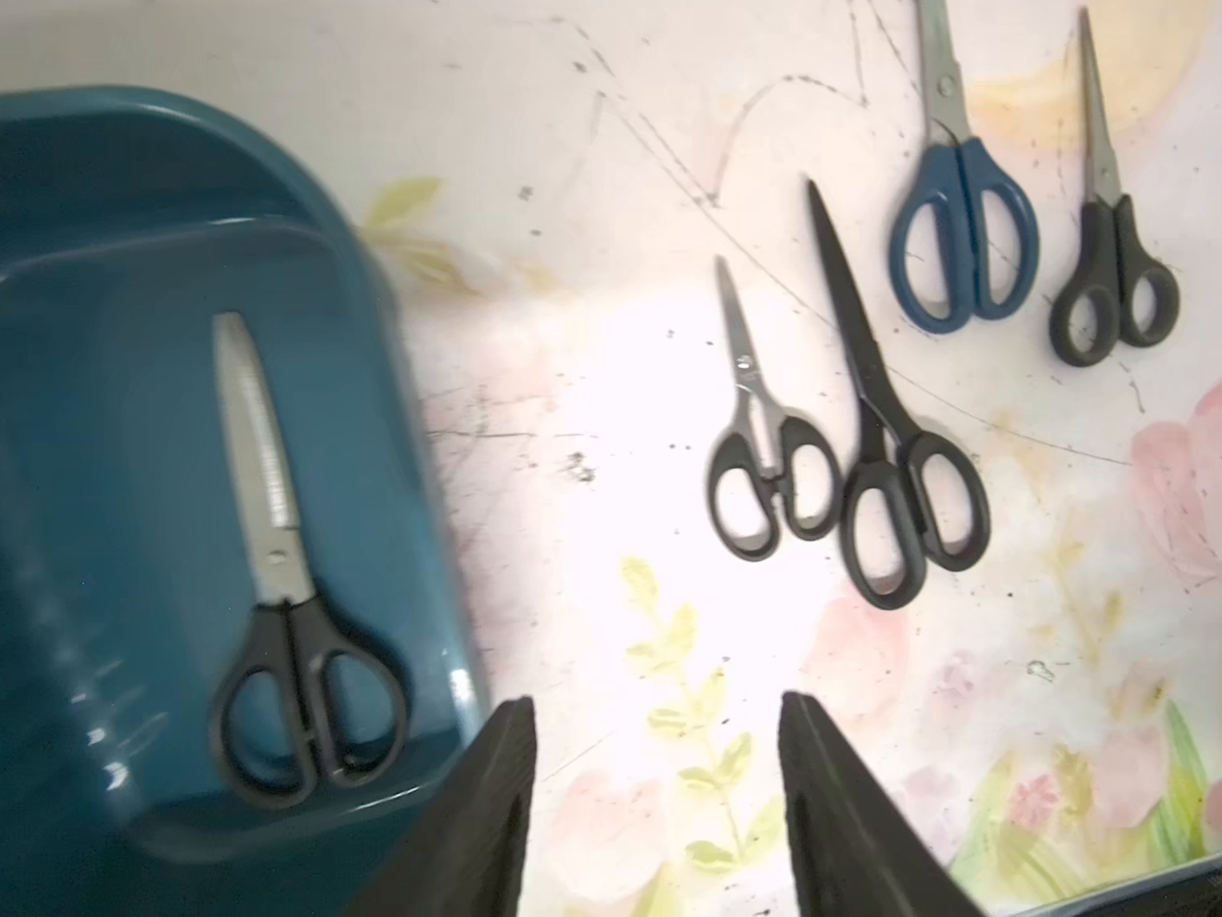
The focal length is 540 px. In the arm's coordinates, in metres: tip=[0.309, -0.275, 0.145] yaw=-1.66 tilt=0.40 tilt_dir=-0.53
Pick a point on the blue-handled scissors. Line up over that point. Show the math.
Blue-handled scissors: pixel (957, 171)
Where the gripper would land: (603, 522)
Error right in the image ≈ 0.141 m
Error up in the image ≈ 0.131 m
Image right, in the arm's axes = (cos(yaw), sin(yaw)) = (cos(-1.66), sin(-1.66)) = (-0.089, -0.996)
Image up, in the arm's axes = (-sin(yaw), cos(yaw)) = (0.996, -0.089)
Move = error right × image right + error up × image up = 0.141 × (-0.089, -0.996) + 0.131 × (0.996, -0.089) = (0.118, -0.152) m
New position = tip + move = (0.309, -0.275) + (0.118, -0.152) = (0.427, -0.427) m
Distance to move = √(0.118² + (-0.152)²) = 0.192 m
Lined up to begin with (within 0.02 m)? 0.192 ≥ 0.02, so no
